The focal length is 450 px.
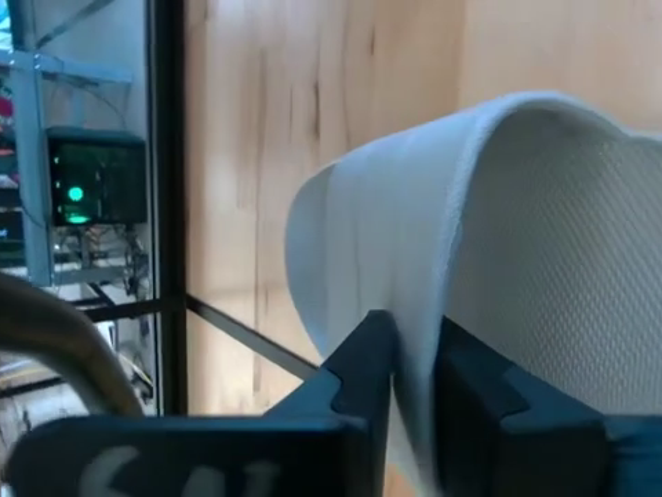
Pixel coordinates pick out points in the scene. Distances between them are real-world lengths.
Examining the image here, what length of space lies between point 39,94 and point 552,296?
111.88 inches

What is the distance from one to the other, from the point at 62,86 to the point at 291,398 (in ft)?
10.08

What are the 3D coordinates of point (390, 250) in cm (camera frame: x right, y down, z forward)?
(1.4, 0.1, 10.1)

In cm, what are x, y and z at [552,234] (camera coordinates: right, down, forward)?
(5.8, -0.4, 11.2)

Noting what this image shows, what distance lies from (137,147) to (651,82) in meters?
2.69

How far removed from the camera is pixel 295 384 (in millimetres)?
247

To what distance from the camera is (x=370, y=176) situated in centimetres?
11.6

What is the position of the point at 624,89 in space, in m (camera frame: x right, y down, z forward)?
(0.081, -0.044, 0.117)

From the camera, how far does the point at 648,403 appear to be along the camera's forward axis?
0.10 m

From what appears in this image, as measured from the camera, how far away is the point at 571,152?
4.19 inches

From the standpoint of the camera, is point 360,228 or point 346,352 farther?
point 360,228

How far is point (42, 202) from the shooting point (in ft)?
7.86

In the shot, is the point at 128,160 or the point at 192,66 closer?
the point at 192,66

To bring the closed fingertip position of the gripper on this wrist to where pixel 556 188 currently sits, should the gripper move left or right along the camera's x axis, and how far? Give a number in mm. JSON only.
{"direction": "right", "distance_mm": 39}

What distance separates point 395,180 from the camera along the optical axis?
0.10 meters

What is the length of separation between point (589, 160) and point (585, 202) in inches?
0.40

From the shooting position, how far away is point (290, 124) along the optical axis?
9.14 inches

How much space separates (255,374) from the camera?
0.915ft

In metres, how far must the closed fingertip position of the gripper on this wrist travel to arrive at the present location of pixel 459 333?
0.02

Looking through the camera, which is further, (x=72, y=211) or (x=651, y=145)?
(x=72, y=211)

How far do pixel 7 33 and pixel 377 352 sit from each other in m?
5.32

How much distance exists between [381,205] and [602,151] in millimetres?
55

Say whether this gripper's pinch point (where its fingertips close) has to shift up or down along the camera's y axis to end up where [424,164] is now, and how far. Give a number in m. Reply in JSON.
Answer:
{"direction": "up", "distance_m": 0.038}

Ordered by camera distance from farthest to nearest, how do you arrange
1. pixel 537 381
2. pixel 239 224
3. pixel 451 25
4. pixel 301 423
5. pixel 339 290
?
pixel 239 224, pixel 451 25, pixel 339 290, pixel 537 381, pixel 301 423

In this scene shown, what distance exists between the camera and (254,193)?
0.26m

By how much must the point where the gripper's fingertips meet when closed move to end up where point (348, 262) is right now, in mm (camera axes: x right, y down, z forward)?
(-14, -16, 17)

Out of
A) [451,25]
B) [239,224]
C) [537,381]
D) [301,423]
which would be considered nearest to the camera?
[301,423]
